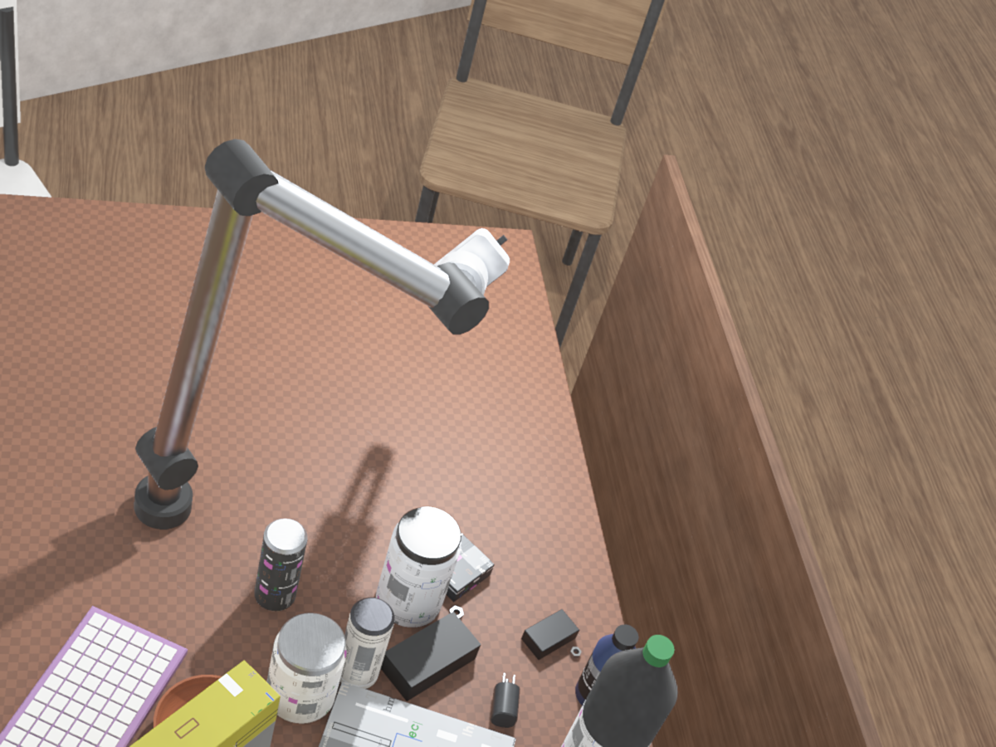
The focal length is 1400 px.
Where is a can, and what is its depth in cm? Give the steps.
Pixel: (366, 641)
Opposite edges: (344, 636), (386, 647)
Size in pixels = sqrt((386 - 344)^2 + (647 - 636)^2) = 43 px
Physical size: about 5.1 cm
Depth = focal length * physical size / size in pixels = 1400 * 5.1 / 43 = 166.0 cm
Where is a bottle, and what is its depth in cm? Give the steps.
Pixel: (627, 699)
Opposite edges: (595, 682), (665, 719)
Size in pixels = sqrt((665 - 595)^2 + (719 - 682)^2) = 79 px
Physical size: about 8.5 cm
Depth = focal length * physical size / size in pixels = 1400 * 8.5 / 79 = 150.6 cm
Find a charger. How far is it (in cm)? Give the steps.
Pixel: (505, 704)
Opposite edges: (503, 727), (507, 680)
Size in pixels = sqrt((507 - 503)^2 + (727 - 680)^2) = 47 px
Physical size: about 5.7 cm
Depth = focal length * physical size / size in pixels = 1400 * 5.7 / 47 = 169.8 cm
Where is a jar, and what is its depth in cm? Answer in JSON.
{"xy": [307, 666], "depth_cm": 159.3}
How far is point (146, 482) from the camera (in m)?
1.822
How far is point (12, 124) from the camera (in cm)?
269.9
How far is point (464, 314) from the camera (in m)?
1.552
